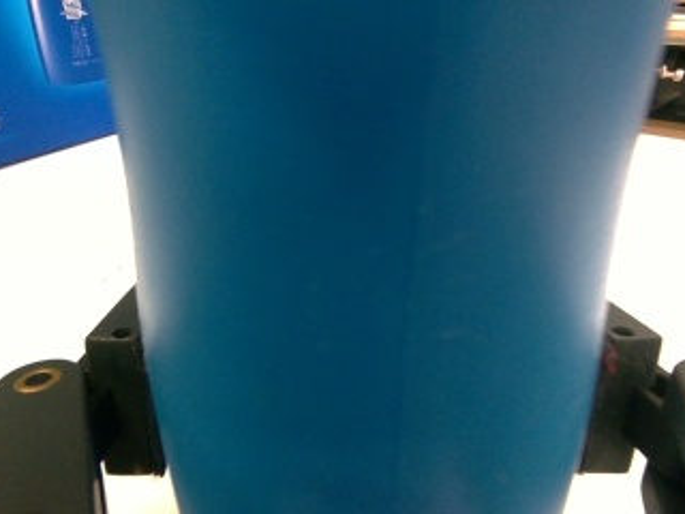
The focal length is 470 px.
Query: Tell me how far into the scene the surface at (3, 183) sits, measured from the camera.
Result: The camera's distance to the surface at (3, 183) comes out to 29.5cm.
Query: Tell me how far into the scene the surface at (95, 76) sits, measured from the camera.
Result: The camera's distance to the surface at (95, 76) comes out to 34.9cm.
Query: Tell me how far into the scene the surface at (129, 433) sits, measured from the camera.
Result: The camera's distance to the surface at (129, 433) comes out to 7.3cm.
